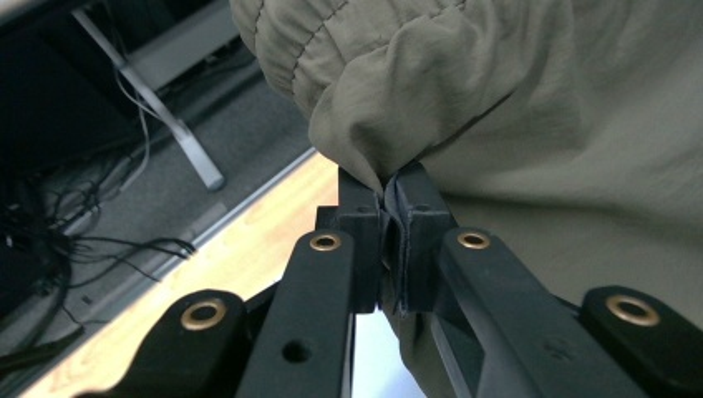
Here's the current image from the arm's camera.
estimated depth of the spot at pixel (191, 204) (meters) = 1.3
estimated depth of the spot at pixel (136, 87) (meters) = 1.3
estimated depth of the spot at pixel (224, 146) (meters) = 1.5
estimated depth of the spot at pixel (370, 173) (meters) = 0.1
estimated depth of the spot at pixel (93, 211) (meters) = 1.4
true distance the spot at pixel (191, 204) to the spot at pixel (136, 87) (meters) = 0.5
